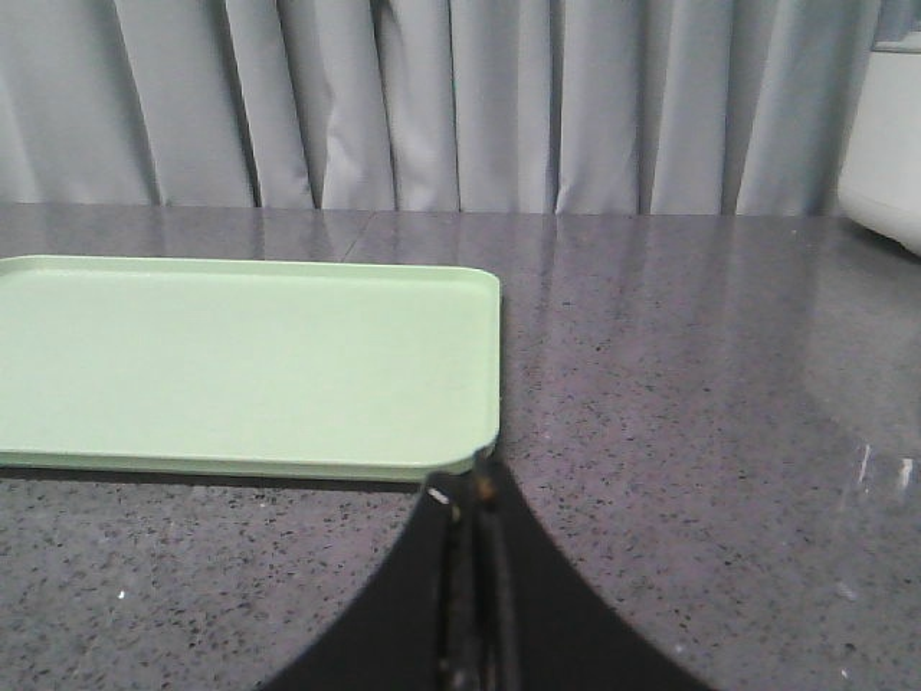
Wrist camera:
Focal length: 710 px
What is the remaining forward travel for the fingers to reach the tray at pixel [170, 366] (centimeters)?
25.2
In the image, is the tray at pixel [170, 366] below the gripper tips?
no
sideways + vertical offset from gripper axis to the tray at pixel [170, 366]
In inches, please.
6.2 to the left, 3.2 down
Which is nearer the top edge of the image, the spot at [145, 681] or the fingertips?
the fingertips
